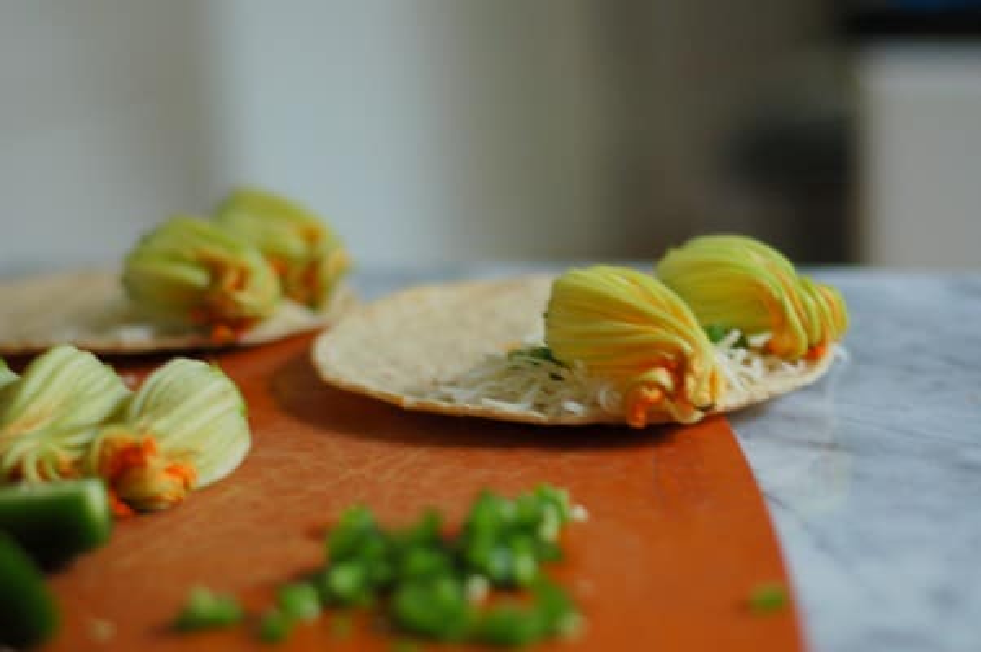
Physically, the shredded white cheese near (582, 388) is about 4.0 inches in length.
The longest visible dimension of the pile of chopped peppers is 3.3 inches.
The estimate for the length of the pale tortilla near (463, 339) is 5.8 inches.
